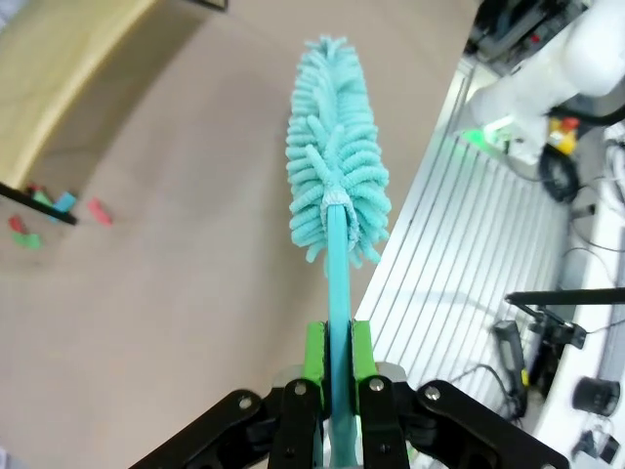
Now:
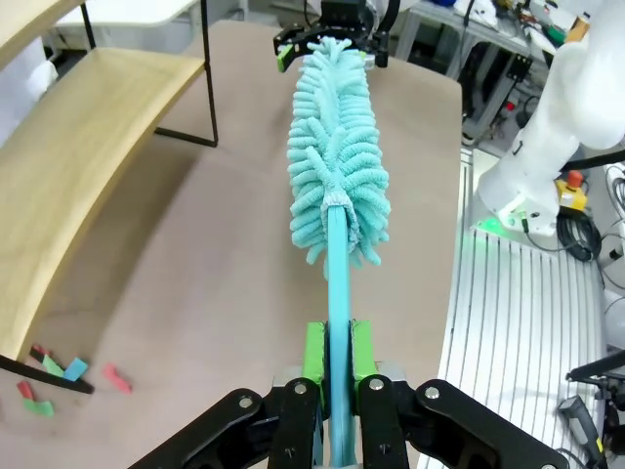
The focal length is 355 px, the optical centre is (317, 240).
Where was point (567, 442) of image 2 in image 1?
[495, 362]
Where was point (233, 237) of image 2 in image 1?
[224, 95]
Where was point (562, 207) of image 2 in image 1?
[547, 144]
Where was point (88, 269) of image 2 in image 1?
[87, 113]
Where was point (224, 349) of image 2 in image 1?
[198, 192]
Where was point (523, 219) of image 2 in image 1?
[507, 140]
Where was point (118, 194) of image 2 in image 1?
[123, 47]
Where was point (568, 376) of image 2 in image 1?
[510, 297]
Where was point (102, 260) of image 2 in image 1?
[100, 105]
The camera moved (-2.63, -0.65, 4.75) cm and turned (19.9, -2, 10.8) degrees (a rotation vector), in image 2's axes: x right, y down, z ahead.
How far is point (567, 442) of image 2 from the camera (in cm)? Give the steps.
Match in image 1: (495, 362)
Lens distortion: too large to triangulate
Depth by eye: about 48.5 cm
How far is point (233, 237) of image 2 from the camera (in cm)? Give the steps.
Match in image 1: (224, 95)
Lens distortion: too large to triangulate
Depth by eye: about 46.2 cm
